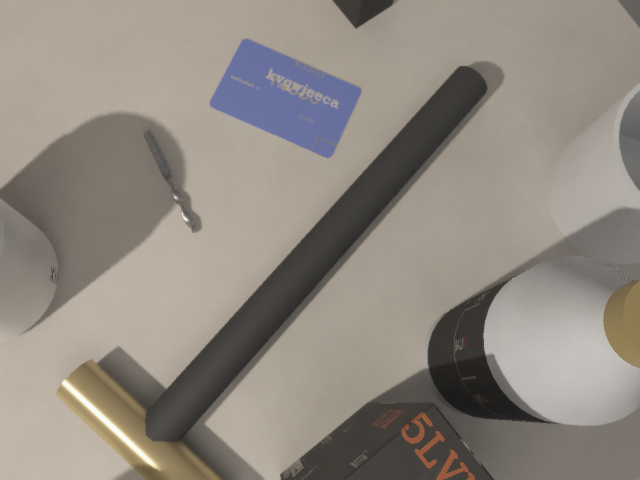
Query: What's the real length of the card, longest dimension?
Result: 85 millimetres
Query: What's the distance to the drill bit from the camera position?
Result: 417 millimetres
